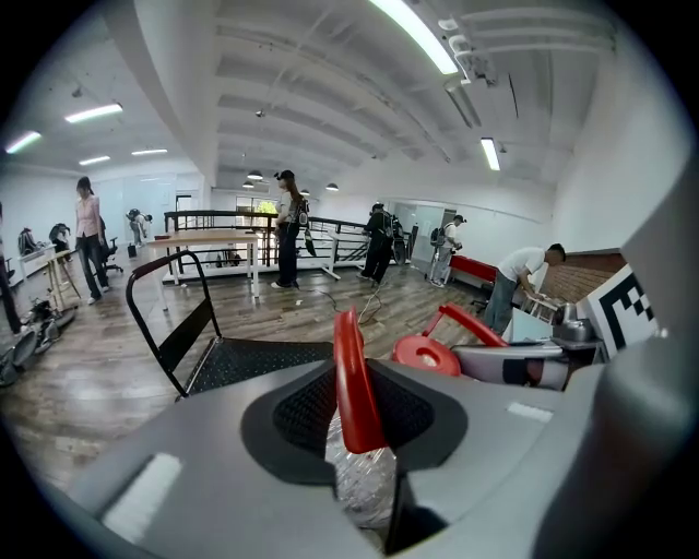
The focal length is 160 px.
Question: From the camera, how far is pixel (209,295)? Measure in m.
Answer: The camera is 0.802 meters from pixel (209,295).

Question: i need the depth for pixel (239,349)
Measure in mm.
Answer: About 908 millimeters from the camera.

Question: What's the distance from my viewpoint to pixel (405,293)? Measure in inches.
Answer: Somewhere near 108.4 inches.

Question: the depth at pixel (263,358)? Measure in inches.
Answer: I'd say 35.5 inches.

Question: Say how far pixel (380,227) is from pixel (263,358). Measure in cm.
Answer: I get 243.9 centimeters.

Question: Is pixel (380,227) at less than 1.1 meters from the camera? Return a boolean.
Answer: False

